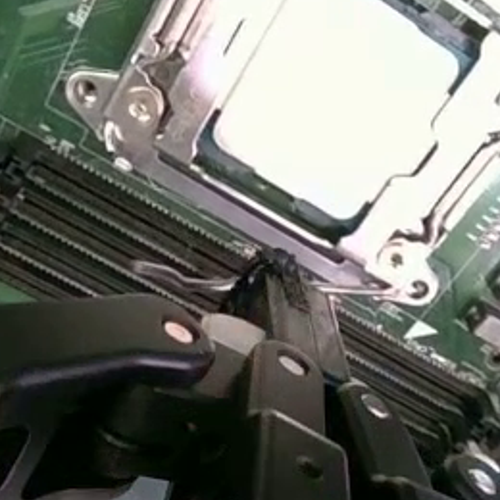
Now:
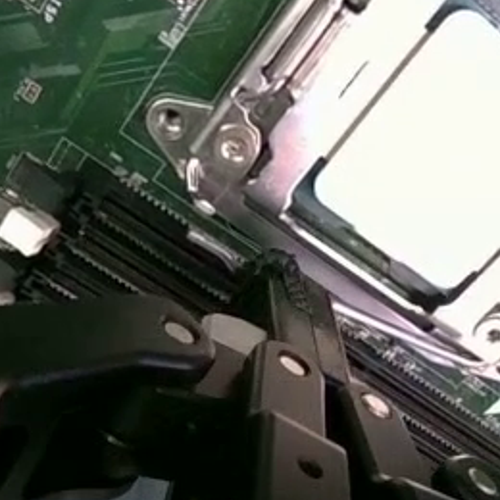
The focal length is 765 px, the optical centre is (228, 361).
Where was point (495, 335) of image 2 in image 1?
[396, 260]
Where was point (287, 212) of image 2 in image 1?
[195, 162]
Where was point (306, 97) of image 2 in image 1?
[196, 56]
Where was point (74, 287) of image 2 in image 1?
[19, 246]
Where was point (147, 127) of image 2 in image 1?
[67, 99]
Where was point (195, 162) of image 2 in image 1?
[110, 125]
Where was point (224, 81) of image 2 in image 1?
[127, 51]
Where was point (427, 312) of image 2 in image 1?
[334, 244]
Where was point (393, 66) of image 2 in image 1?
[265, 23]
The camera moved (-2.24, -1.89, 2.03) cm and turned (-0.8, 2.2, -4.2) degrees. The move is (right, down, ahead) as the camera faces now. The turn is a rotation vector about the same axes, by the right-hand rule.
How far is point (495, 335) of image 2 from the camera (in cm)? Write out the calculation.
Match in image 1: (396, 260)
Lens distortion: small
Corrected for the turn = (396, 260) rotated by (0.8, -2.2, 4.2) degrees = (373, 261)
Disparity in x = 373 − 495 = -122 px
Pixels from centre = 373 − 228 = 145 px
Depth = (focal length × move right − pixels from centre × move ahead) ÷ disparity = (765 × (-2.24) − 145 × 2.03) ÷ (-122) = (-1713.6 − 294.35) ÷ (-122) = -2007.95 ÷ (-122) = 16.5 cm
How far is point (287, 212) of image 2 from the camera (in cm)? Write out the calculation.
Match in image 1: (195, 162)
Lens distortion: small
Corrected for the turn = (195, 162) rotated by (0.8, -2.2, 4.2) degrees = (181, 147)
Disparity in x = 181 − 287 = -106 px
Pixels from centre = 181 − 228 = -47 px
Depth = (focal length × move right − pixels from centre × move ahead) ÷ disparity = (765 × (-2.24) − (-47) × 2.03) ÷ (-106) = (-1713.6 − (-95.41)) ÷ (-106) = -1618.19 ÷ (-106) = 15.3 cm
